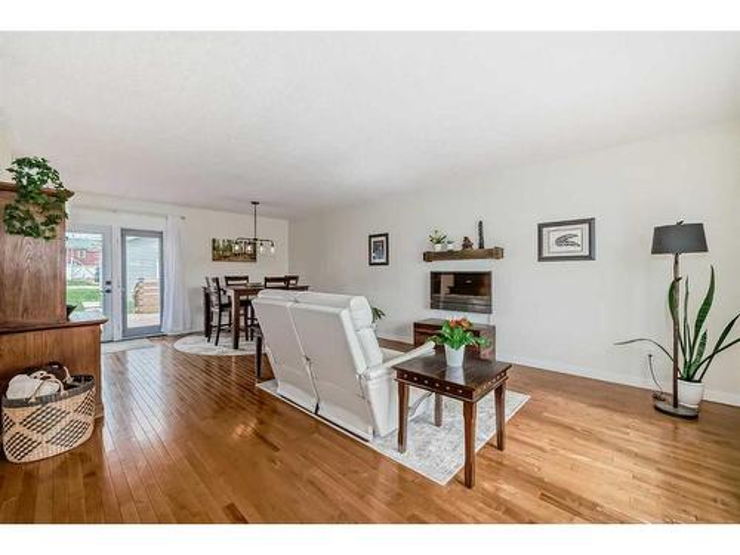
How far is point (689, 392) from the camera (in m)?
2.730
